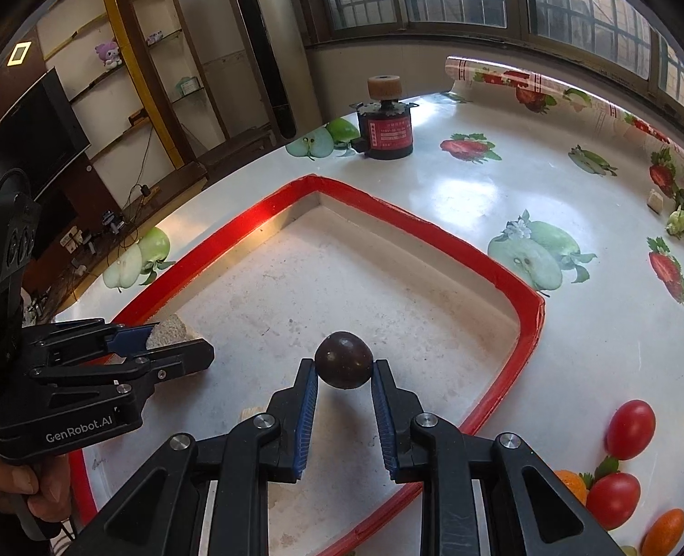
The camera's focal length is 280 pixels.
what is distance of point 282,263 to the camera
A rough figure will do.
=> Close to 20 centimeters.
depth from camera for point 387,189
A rough figure will do.
=> Depth: 25 centimeters.
whether point 124,403 is farther from the viewer than point 289,171
=> No
Camera distance of point 441,131? A rough figure will do.
=> 32 centimeters.
depth of point 354,417
A rough figure will do.
=> 13 centimeters or so.
Depth to point 520,251, please. A rough figure will do.
=> 17 centimeters or so.
Give an estimate of the distance between point 124,403 and point 354,417. A rough figure will do.
=> Approximately 11 centimeters.
